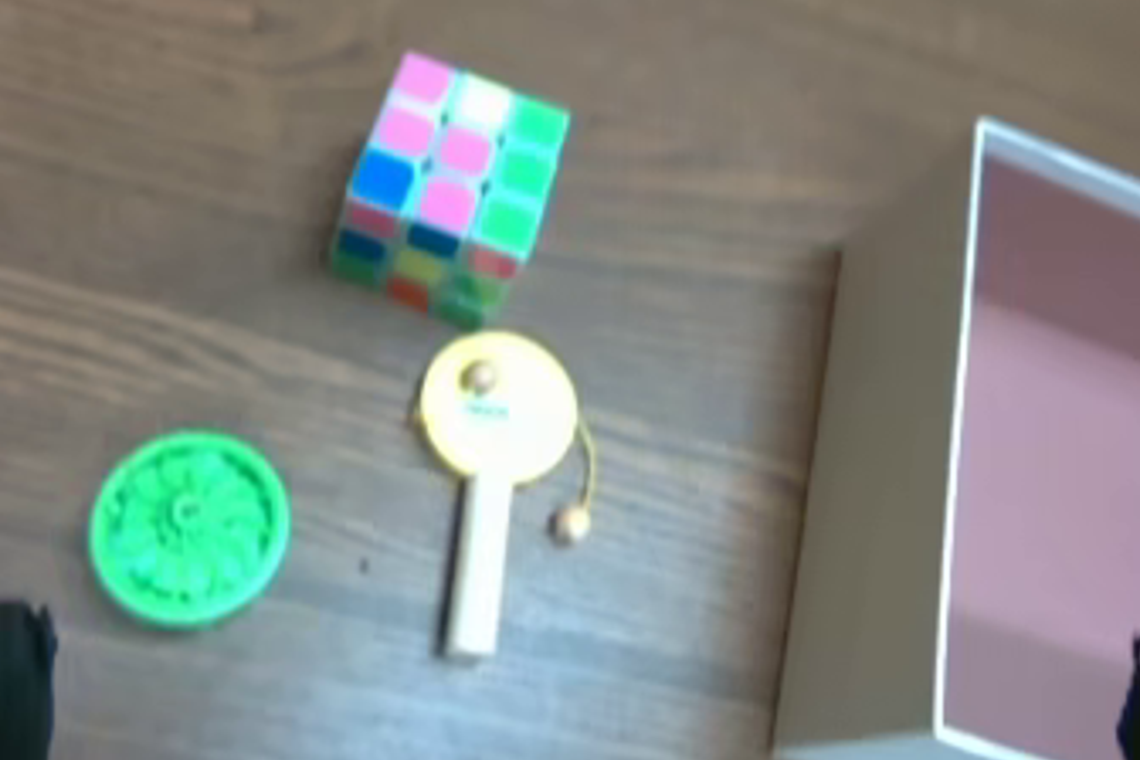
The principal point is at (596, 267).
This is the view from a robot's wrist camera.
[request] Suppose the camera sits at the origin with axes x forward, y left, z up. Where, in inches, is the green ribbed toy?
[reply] (11.8, 4.3, -2.5)
